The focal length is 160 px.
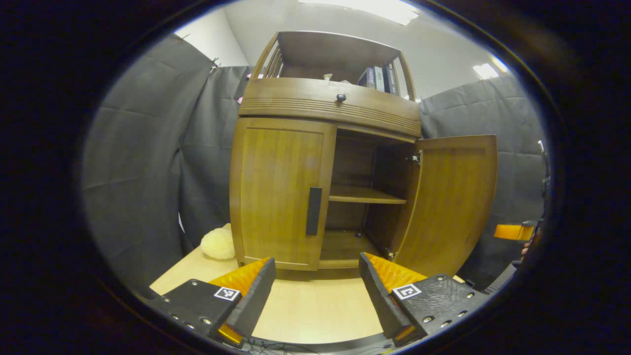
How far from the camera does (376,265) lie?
0.108 m

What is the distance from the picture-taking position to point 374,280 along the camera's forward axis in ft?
0.280

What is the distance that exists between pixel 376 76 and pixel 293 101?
0.221 metres

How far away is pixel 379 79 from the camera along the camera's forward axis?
0.887ft

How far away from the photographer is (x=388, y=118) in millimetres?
249

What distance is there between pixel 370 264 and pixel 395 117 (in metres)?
0.277

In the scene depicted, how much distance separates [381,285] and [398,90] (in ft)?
1.312

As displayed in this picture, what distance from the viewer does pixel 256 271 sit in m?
0.102

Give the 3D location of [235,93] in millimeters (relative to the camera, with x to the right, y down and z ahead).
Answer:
(-334, -405, 506)

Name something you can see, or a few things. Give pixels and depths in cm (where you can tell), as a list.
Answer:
- dark vertical handle (313, 210)
- wooden shoe cabinet (316, 103): 22.8 cm

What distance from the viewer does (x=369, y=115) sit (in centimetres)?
24.3

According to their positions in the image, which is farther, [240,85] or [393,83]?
[240,85]

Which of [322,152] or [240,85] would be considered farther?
[240,85]

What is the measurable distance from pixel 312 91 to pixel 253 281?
0.950ft

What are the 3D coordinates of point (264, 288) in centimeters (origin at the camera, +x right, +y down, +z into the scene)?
(-4.2, 10.2, 9.4)

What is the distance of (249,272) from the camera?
99mm

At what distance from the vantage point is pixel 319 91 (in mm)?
226
